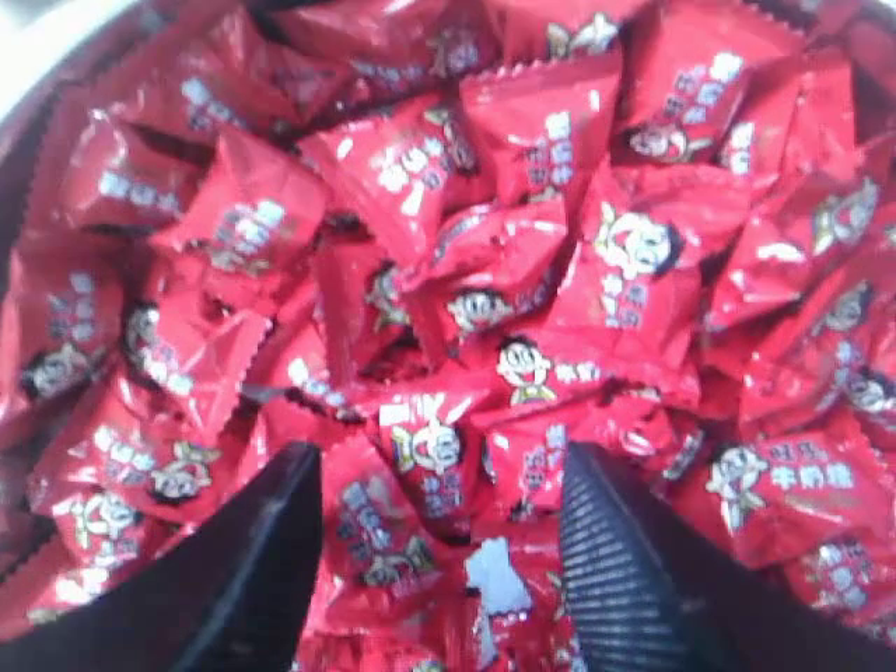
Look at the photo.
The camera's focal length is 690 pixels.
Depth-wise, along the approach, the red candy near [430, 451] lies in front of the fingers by 1.5 centimetres.
